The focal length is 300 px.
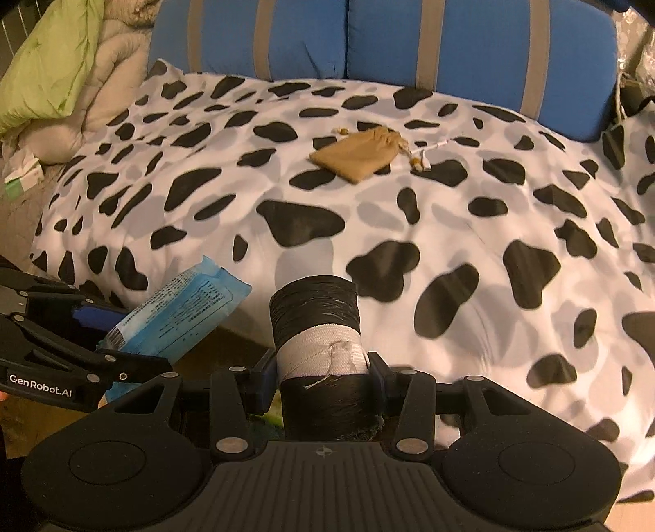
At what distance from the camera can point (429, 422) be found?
66 millimetres

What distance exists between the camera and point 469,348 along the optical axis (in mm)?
244

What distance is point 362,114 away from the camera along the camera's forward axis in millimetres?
486

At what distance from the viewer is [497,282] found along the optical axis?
0.259 m

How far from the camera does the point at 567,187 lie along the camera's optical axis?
0.324 meters

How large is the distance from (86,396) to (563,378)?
0.348 meters

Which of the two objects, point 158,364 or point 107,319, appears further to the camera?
point 107,319

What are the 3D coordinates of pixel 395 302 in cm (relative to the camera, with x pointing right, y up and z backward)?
(6.4, -1.6, -27.0)

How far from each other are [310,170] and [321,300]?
1.001ft

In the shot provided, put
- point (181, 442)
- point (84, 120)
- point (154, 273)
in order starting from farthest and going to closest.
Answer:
point (84, 120)
point (154, 273)
point (181, 442)

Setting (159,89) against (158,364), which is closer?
(158,364)

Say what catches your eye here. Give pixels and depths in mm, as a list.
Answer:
- tan drawstring pouch (358, 154): 387 mm
- pack (184, 310): 193 mm
- cow-patterned duvet (471, 196): 336 mm

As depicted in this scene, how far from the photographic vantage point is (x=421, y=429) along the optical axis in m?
0.063

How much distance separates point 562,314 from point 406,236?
18.5 centimetres

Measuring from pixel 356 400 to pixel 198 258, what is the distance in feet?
0.893

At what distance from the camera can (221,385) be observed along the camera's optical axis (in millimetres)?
85

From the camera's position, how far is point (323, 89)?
0.545m

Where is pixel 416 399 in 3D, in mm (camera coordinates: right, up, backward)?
(25, -32, -78)
